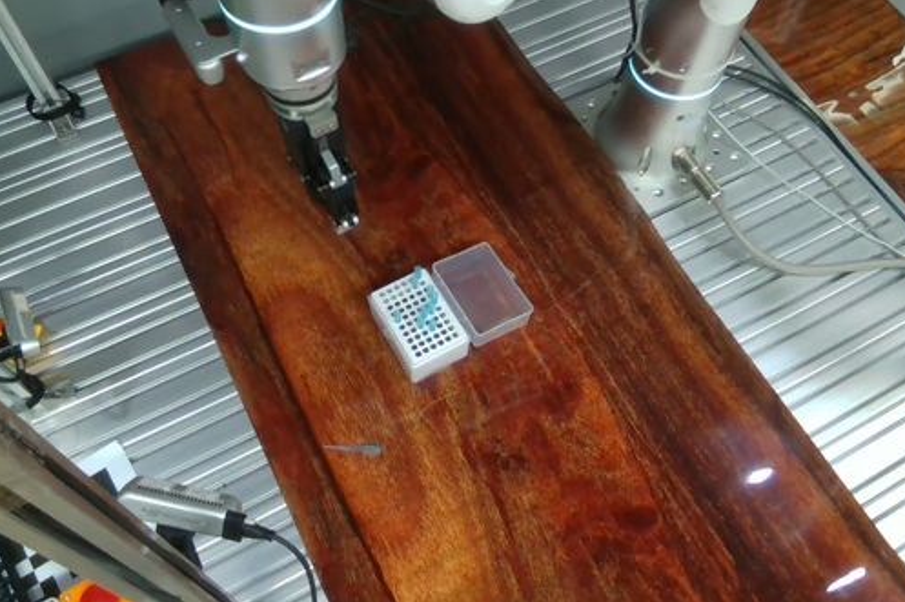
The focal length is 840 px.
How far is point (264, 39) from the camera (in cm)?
69.9
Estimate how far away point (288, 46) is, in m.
0.697
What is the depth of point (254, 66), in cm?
72.7
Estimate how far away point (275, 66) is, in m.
0.716
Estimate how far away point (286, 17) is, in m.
0.669
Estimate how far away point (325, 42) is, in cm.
71.6
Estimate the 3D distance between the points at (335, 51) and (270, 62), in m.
0.060
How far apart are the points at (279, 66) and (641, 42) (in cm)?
52.3
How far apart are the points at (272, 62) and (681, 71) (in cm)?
54.8
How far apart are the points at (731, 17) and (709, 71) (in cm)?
9.0
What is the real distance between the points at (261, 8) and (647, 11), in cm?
54.5
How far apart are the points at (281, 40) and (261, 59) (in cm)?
3.2
